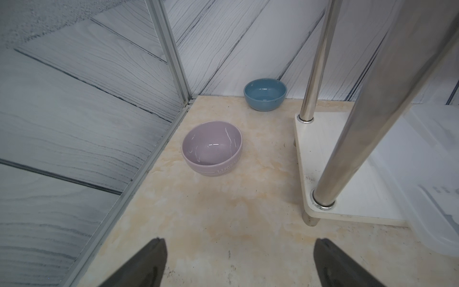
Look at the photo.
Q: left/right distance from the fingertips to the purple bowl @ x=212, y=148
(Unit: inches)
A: left 2 in
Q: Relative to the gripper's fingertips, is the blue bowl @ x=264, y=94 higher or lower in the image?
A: higher
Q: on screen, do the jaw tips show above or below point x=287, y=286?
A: above
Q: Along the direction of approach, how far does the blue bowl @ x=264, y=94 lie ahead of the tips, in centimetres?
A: about 43 cm
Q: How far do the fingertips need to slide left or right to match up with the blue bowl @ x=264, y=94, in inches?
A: right 3 in
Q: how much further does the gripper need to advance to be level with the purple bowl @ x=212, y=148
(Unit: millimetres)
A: about 241 mm
